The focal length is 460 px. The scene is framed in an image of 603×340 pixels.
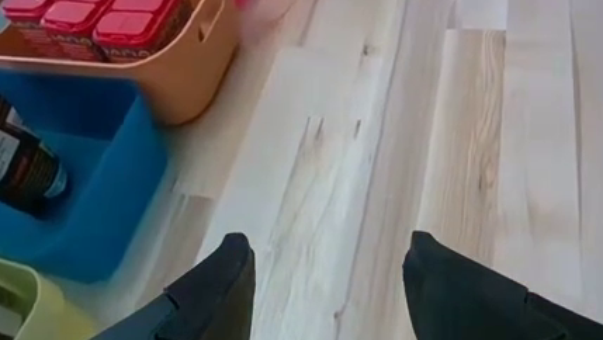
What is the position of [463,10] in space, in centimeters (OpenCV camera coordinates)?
(13.0, -12.9, 37.5)

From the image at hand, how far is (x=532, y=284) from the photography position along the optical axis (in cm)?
24.7

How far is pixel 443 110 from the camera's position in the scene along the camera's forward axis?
0.322 meters

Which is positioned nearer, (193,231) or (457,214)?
(457,214)

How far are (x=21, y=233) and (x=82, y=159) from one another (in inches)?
2.76

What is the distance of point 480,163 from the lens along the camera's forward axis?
0.294 meters

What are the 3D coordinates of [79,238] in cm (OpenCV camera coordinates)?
(-12.6, 3.9, 25.1)

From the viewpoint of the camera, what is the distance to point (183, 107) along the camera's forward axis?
0.341 metres

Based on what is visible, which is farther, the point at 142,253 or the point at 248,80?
the point at 248,80

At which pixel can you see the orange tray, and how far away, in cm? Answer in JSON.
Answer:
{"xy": [200, 41], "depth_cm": 32.9}

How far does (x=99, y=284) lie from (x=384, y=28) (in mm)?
290

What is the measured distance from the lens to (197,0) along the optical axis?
0.392 metres

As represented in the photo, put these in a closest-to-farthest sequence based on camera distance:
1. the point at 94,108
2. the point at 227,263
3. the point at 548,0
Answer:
the point at 227,263
the point at 94,108
the point at 548,0

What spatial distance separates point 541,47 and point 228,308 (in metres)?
0.343

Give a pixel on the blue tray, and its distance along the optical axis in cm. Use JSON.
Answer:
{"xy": [113, 225], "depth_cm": 27.9}

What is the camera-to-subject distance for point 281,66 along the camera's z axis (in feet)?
1.230

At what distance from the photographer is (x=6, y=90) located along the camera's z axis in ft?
1.117

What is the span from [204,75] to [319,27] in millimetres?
114

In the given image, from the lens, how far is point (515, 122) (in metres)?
0.306
